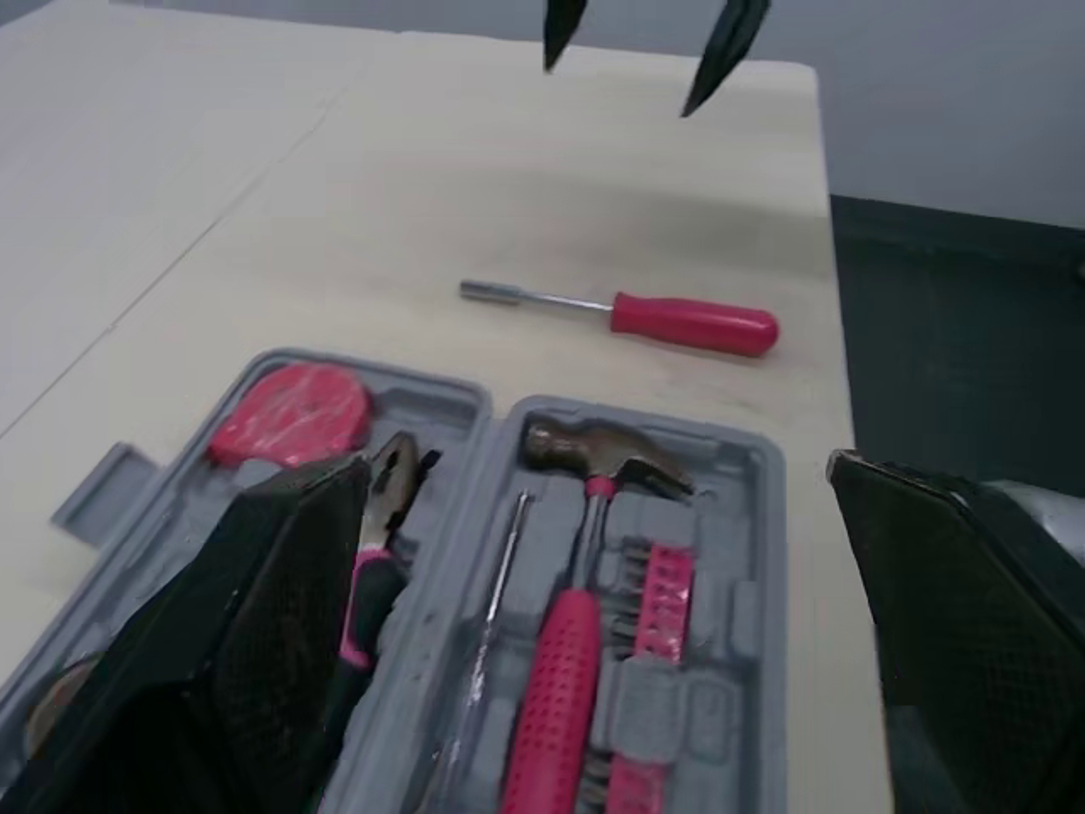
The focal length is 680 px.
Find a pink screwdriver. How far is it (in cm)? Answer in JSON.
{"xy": [695, 323], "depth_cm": 35.0}
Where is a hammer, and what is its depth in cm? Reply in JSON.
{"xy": [612, 457], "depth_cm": 28.2}
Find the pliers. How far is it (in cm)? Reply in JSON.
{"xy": [717, 51], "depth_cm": 30.0}
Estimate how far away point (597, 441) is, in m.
0.29
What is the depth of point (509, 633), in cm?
24.2
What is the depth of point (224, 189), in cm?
47.0
